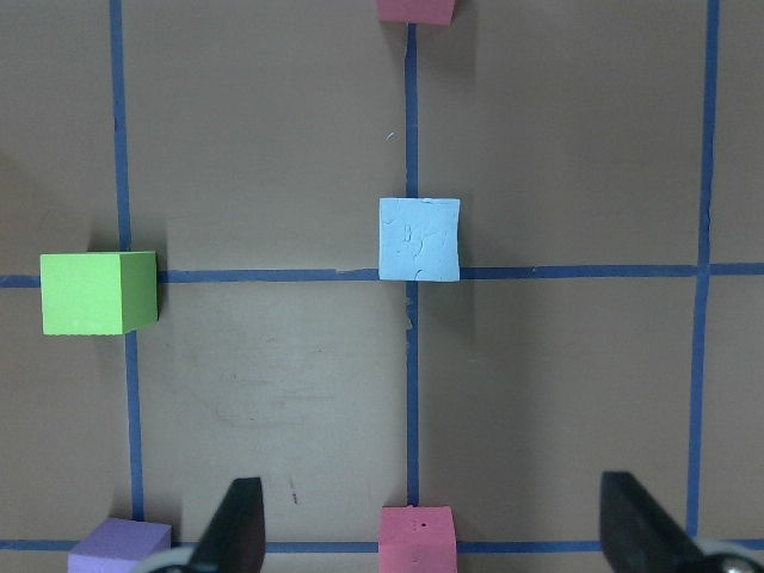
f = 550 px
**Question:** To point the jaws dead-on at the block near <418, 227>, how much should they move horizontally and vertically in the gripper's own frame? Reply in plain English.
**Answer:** To center the block near <418, 227> on the tool axis, the gripper moves 1.0cm to the right and 7.4cm up.

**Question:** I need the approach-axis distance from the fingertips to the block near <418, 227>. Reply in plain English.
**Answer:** Measured along the approach axis, the fingertips are short of the block near <418, 227> by 24.9cm.

